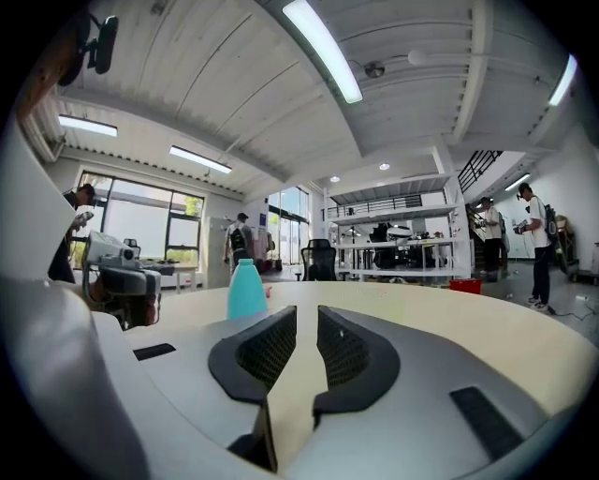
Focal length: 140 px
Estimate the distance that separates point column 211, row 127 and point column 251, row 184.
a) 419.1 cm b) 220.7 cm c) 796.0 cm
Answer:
b
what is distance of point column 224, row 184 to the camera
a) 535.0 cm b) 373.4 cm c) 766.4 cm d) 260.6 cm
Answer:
b
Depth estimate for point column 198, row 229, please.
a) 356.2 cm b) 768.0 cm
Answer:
a
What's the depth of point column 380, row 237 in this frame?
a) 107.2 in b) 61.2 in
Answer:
a
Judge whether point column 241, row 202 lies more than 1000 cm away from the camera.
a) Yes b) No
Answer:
b
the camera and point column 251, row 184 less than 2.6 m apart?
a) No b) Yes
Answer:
a
